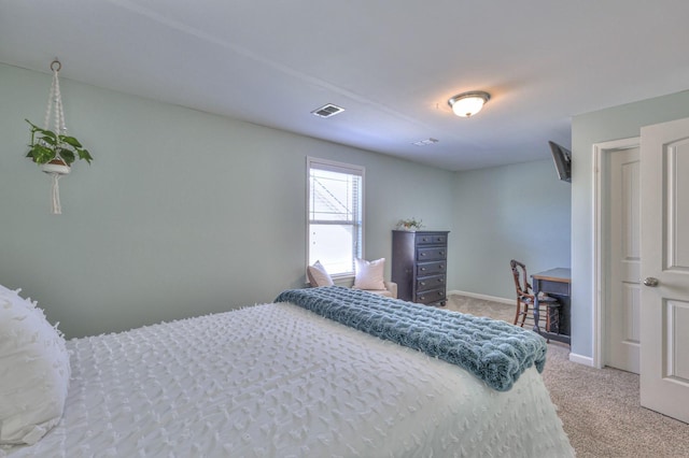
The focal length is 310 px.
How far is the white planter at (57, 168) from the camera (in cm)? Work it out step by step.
Endpoints: (41, 167), (70, 170)
Real size ≈ 18.8 cm
Size in pixels = √((70 - 41)² + (170 - 167)²) = 29 px
Depth = focal length × real size / size in pixels = 310 × 18.8 / 29 = 201.0 cm
